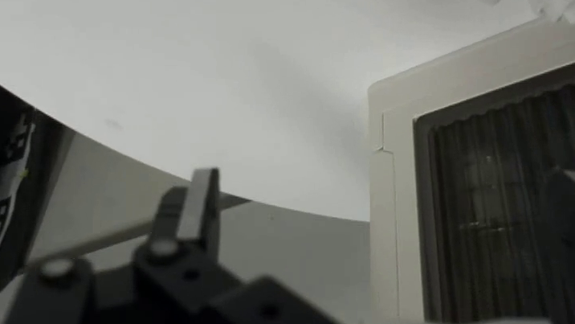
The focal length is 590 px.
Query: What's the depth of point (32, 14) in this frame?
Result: Looks like 44.0 centimetres.
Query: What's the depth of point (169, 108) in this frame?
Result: Looks like 52.5 centimetres.
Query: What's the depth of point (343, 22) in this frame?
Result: Looks like 42.3 centimetres.
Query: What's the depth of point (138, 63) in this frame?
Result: Looks like 47.7 centimetres.
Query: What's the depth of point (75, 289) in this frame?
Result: Looks like 10.1 centimetres.
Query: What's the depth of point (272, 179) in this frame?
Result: Looks like 60.8 centimetres.
